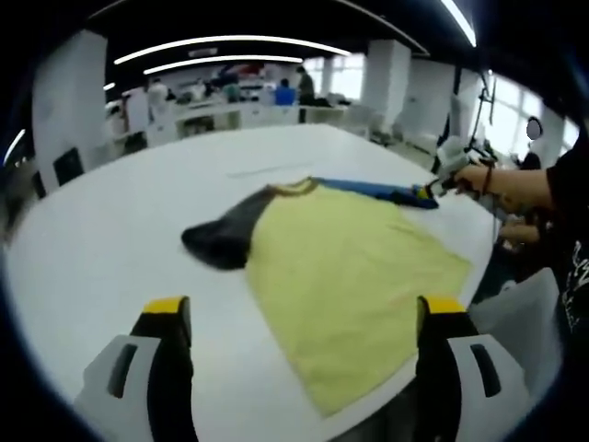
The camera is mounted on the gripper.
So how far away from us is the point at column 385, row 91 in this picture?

roughly 335.3 centimeters

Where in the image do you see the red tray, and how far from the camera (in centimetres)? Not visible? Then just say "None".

None

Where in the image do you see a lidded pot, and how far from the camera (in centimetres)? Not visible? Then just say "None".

None

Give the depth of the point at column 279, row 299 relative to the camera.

roughly 23.4 centimeters

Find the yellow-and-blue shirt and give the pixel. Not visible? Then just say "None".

column 351, row 268

